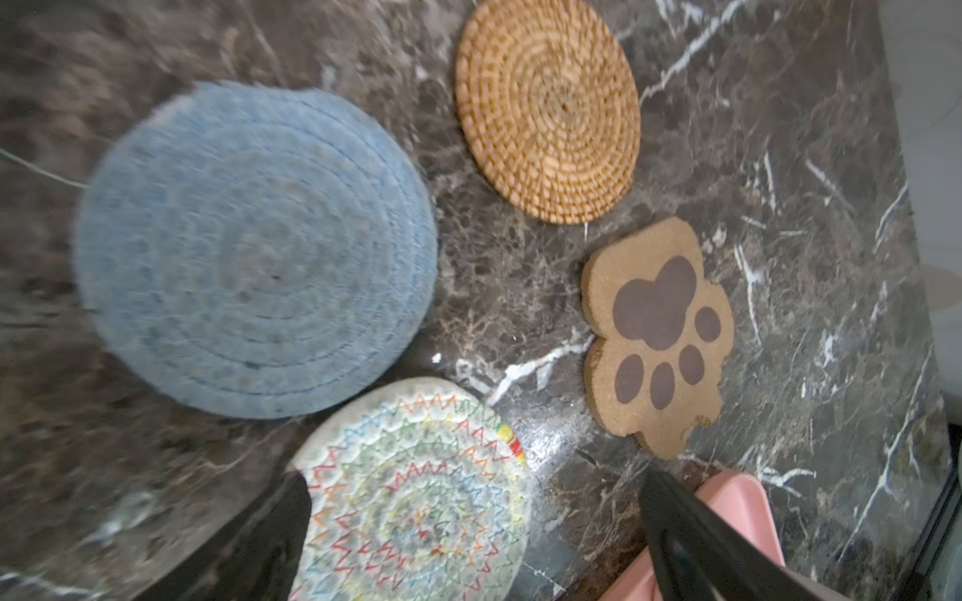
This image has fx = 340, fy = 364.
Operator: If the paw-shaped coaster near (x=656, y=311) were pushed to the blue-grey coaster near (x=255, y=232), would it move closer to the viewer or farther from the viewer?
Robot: closer
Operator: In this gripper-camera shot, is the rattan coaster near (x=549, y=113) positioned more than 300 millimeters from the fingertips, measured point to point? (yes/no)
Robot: No
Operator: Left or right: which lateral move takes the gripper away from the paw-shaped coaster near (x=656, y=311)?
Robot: left
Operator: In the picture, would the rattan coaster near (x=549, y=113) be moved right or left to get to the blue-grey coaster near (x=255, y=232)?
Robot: left
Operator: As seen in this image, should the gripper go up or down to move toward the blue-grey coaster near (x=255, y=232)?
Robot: up
